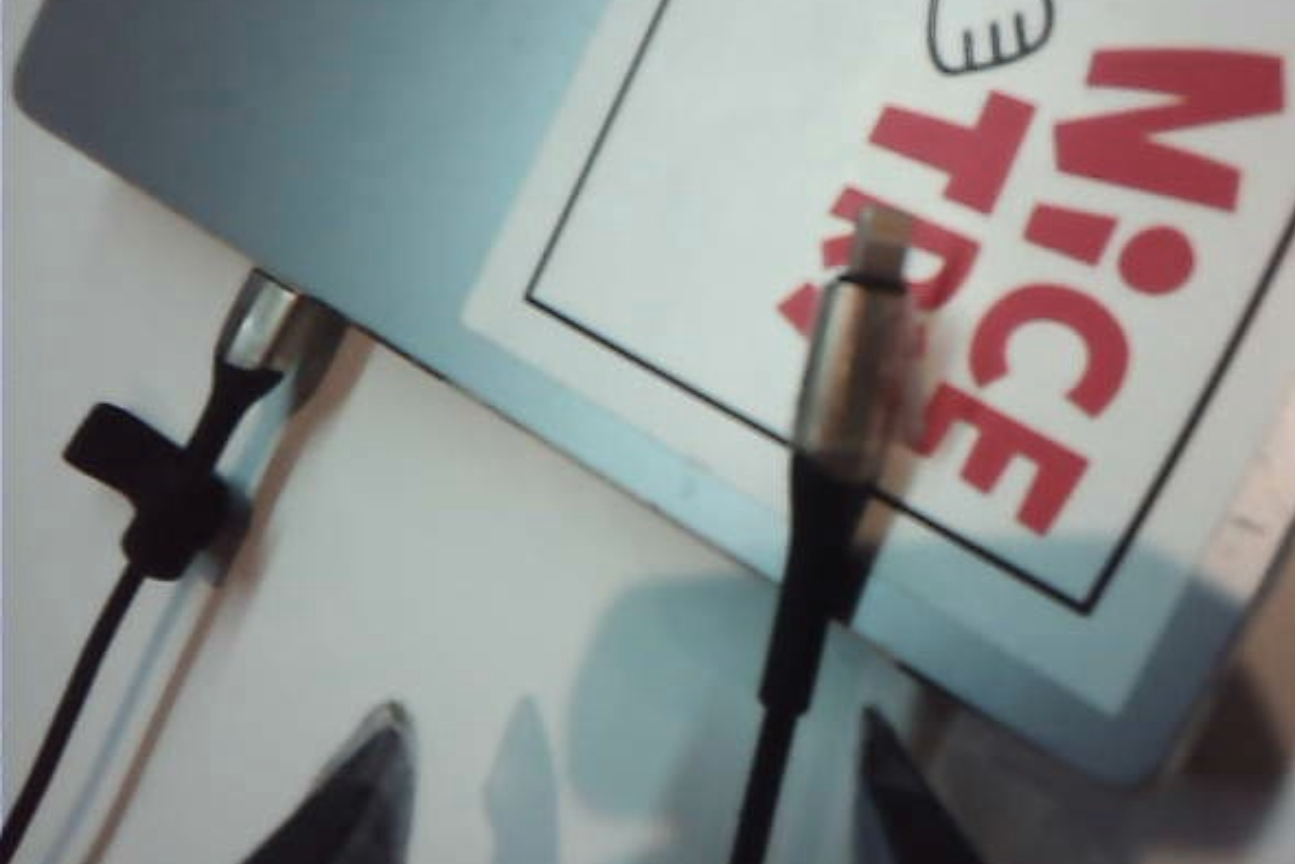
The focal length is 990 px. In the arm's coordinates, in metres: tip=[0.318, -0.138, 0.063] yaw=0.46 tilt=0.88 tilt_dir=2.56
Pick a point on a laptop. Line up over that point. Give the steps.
Laptop: pixel (553, 99)
Spot straight below the gripper: (785, 718)
Error right in the picture ~ -0.023 m
Error up in the picture ~ 0.078 m
Picture right, in the arm's axes = (cos(yaw), sin(yaw)) = (cos(0.46), sin(0.46)) = (0.896, 0.444)
Picture up, in the arm's axes = (-sin(yaw), cos(yaw)) = (-0.444, 0.896)
Move = error right * picture right + error up * picture up = -0.023 * (0.896, 0.444) + 0.078 * (-0.444, 0.896) = (-0.055, 0.060) m
Target = tip + move = (0.318, -0.138) + (-0.055, 0.060) = (0.263, -0.078) m
Distance to move = sqrt((-0.055)**2 + 0.060**2) = 0.081 m
Lined up already (within 0.02 m)? 0.081 >= 0.02, so no
